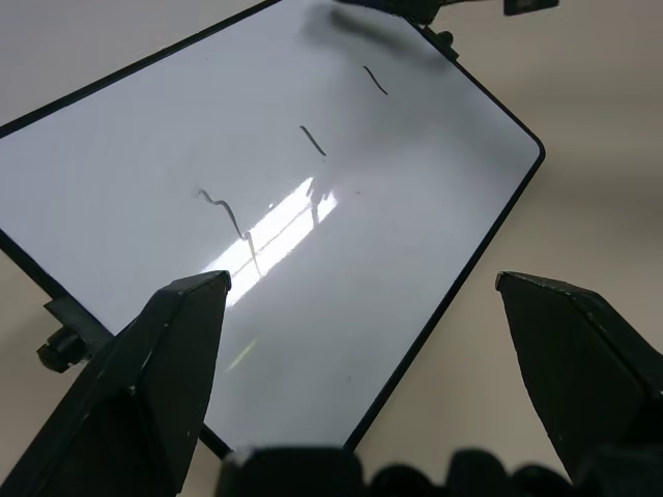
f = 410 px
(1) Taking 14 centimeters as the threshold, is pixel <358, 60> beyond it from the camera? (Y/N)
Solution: Y
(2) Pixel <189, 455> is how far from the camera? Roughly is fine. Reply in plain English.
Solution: It's roughly 7 centimeters from the lens.
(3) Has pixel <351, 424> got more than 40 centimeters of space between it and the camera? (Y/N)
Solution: N
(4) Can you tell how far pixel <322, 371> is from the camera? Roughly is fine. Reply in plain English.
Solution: The depth is 18 centimeters.
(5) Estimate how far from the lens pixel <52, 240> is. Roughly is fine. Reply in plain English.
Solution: Approximately 16 centimeters.
